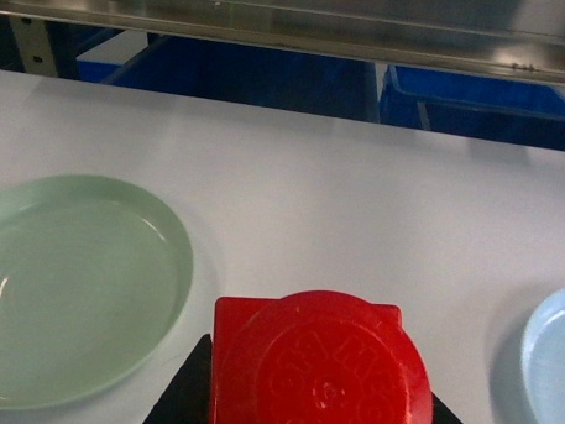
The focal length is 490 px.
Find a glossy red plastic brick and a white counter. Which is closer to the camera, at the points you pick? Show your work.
Glossy red plastic brick: at (318, 402), depth ≈ 6.7 cm
White counter: at (336, 182), depth ≈ 42.1 cm
Compare the depths: 6.7 < 42.1
Closer: glossy red plastic brick
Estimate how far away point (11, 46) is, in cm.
65.9
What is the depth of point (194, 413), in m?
0.073
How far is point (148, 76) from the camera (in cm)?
76.2
